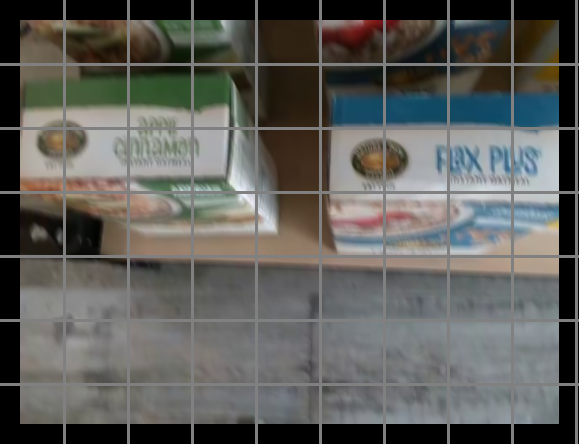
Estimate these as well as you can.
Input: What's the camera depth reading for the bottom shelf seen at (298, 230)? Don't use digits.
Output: Forty-eight centimetres
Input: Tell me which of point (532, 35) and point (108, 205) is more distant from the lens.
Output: Point (532, 35)
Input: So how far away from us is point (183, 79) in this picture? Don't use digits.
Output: Twenty-nine centimetres
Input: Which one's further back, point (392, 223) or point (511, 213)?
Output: Point (392, 223)
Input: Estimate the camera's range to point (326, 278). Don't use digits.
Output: Fifty-five centimetres
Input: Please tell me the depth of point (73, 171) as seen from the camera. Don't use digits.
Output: Twenty-nine centimetres
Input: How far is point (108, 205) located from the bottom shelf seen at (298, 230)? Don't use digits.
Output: Nineteen centimetres
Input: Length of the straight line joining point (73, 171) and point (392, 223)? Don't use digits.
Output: Nineteen centimetres
